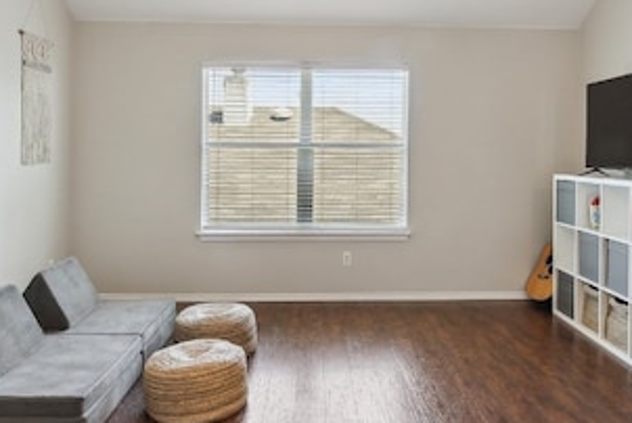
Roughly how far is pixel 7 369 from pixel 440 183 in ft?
11.9

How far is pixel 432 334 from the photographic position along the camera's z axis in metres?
4.64

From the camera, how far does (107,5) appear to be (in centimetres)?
520

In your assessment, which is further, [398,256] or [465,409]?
[398,256]

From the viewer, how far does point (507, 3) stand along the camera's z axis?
5132 mm

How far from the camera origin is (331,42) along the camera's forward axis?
5437mm

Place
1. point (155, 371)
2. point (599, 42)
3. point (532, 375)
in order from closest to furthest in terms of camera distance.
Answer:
point (155, 371) → point (532, 375) → point (599, 42)

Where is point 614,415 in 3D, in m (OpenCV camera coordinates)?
(1.48, 1.00, 3.20)

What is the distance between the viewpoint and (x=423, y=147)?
217 inches

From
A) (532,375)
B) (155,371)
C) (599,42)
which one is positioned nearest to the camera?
(155,371)

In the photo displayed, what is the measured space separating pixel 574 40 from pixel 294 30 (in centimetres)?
250

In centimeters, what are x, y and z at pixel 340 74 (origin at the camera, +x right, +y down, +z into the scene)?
(22, -122, 551)

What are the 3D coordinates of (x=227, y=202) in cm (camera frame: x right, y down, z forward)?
(-77, -10, 563)

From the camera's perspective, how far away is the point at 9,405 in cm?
285

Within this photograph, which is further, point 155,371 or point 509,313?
point 509,313

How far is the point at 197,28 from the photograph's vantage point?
5426 mm

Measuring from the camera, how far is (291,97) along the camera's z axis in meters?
5.55

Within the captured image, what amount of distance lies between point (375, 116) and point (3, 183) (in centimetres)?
296

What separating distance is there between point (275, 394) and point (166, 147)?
2.74 metres

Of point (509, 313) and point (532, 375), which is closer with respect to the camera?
point (532, 375)

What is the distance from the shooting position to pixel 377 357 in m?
4.11

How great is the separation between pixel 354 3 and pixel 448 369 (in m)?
2.99

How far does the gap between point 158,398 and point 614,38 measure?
419 centimetres
